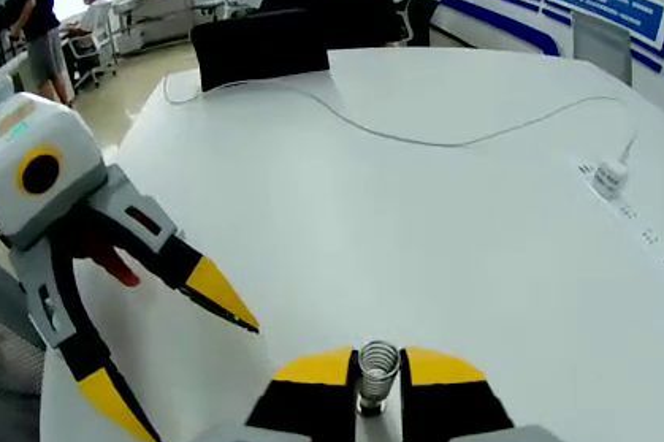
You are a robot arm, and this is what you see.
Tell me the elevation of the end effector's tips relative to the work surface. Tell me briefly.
I'd estimate 0.075 meters.

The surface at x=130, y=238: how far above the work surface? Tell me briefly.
It's 0.085 meters up.

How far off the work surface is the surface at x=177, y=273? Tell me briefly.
It's 0.069 meters up.

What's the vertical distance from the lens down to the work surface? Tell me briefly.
It's 0.203 meters up.

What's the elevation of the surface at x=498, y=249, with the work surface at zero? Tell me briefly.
Its height is 0.000 meters.

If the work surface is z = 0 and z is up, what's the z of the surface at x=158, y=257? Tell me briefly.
It's 0.074 meters up.

